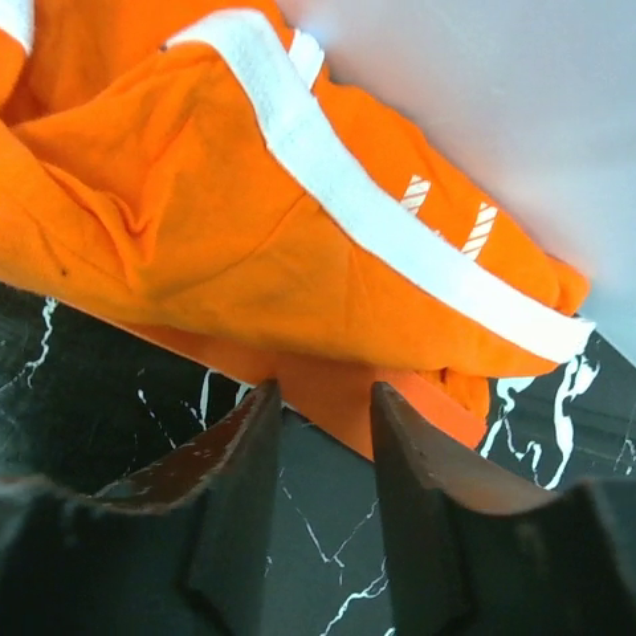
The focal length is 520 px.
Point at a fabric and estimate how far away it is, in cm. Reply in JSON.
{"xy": [158, 171], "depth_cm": 9.6}
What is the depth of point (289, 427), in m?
0.157
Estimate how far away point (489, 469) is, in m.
0.084
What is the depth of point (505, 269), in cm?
16.6
